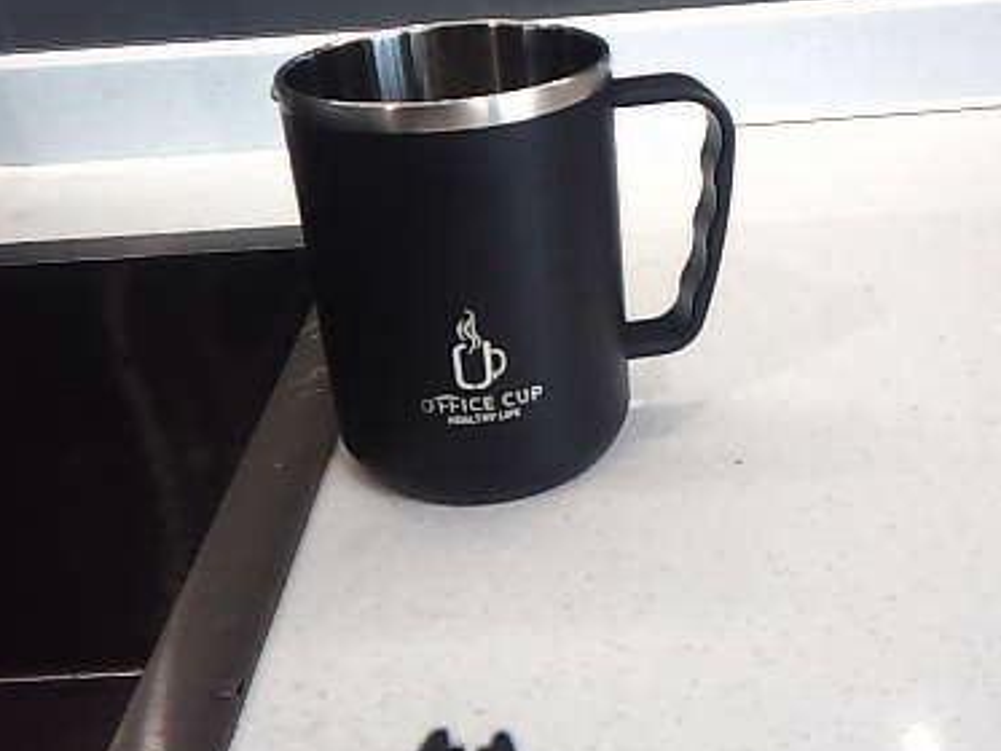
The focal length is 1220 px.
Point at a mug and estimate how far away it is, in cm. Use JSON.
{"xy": [452, 146], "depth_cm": 27.5}
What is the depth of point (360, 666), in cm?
26.8
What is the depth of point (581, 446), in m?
0.324
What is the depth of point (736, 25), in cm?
58.4
